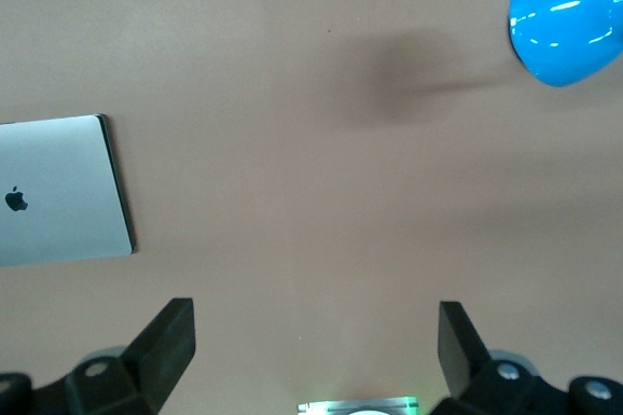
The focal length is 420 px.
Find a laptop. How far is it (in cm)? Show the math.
Position in the image: (63, 212)
Edge pixels: (53, 119), (67, 260)
Size in pixels = sqrt((67 - 53)^2 + (260 - 119)^2) = 142 px
Real size: about 21.1 cm
Depth = focal length * real size / size in pixels = 420 * 21.1 / 142 = 62.4 cm
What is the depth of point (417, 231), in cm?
61.2
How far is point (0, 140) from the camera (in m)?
0.59
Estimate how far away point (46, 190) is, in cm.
59.9
